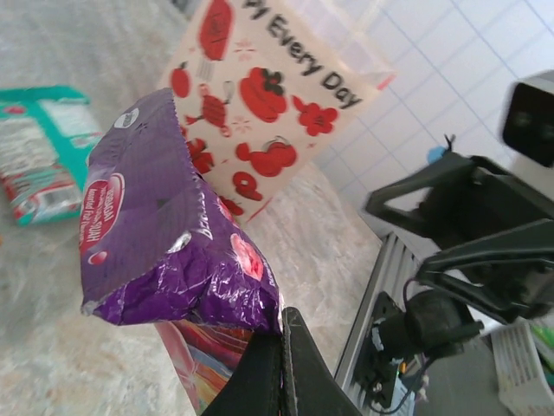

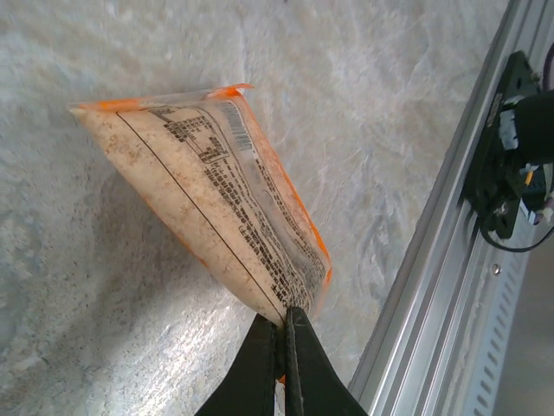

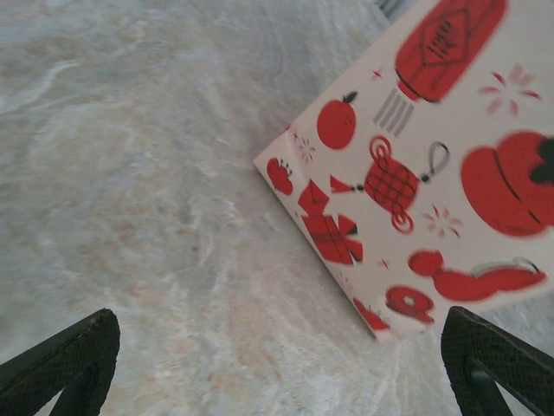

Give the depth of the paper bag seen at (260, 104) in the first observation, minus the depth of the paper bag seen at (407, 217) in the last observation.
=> 5.0 inches
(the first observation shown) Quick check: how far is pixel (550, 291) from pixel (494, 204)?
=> 2.3 inches
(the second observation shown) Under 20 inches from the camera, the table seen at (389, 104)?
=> yes
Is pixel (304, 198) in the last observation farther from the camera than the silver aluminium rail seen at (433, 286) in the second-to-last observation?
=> yes
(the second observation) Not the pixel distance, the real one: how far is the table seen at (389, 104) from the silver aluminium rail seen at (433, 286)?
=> 5.1 inches
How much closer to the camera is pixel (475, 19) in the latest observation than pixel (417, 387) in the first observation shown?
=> 14.7 inches
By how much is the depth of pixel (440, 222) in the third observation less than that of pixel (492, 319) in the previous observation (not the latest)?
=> 2.3 inches
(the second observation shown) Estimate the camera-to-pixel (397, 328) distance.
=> 8.3 inches
